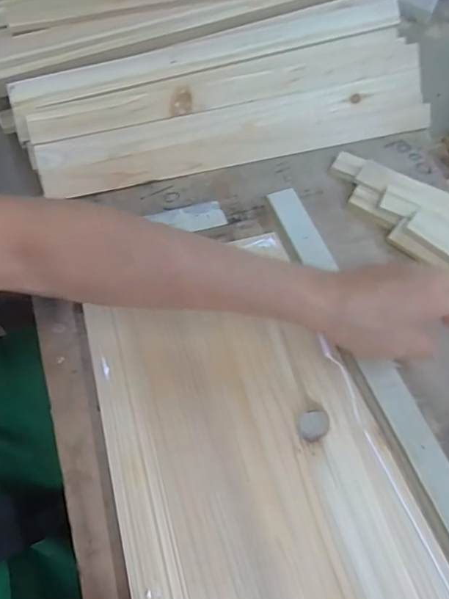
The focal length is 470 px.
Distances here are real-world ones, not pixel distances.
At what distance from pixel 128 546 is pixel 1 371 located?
0.234 metres

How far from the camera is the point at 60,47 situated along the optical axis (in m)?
0.487

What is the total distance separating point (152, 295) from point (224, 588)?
21.4cm

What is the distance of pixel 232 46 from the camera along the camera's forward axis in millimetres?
531

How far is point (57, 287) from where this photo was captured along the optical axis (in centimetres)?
32.3

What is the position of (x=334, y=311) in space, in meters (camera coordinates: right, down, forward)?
(0.073, 0.011, 0.332)

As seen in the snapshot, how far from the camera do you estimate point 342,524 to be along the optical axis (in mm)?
349

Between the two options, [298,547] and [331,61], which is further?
[331,61]

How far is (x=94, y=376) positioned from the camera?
0.389 meters

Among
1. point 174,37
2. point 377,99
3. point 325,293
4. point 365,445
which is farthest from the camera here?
point 377,99

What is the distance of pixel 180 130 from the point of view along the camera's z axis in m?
0.505

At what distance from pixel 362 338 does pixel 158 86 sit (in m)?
0.339

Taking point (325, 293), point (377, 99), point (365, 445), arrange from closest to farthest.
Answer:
point (325, 293), point (365, 445), point (377, 99)

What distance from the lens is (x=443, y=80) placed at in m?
0.653

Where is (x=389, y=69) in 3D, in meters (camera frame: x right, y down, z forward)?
(0.187, -0.263, 0.584)

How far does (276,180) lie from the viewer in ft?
1.711

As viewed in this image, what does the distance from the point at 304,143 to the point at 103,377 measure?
34.2 cm

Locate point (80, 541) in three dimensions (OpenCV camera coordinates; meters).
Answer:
(-0.109, 0.182, 0.333)

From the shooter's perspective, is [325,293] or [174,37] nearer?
[325,293]

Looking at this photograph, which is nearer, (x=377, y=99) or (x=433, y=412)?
(x=433, y=412)

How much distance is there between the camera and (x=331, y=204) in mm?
510

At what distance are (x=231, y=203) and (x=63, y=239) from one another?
0.228 meters

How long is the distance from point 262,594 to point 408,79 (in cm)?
56.6
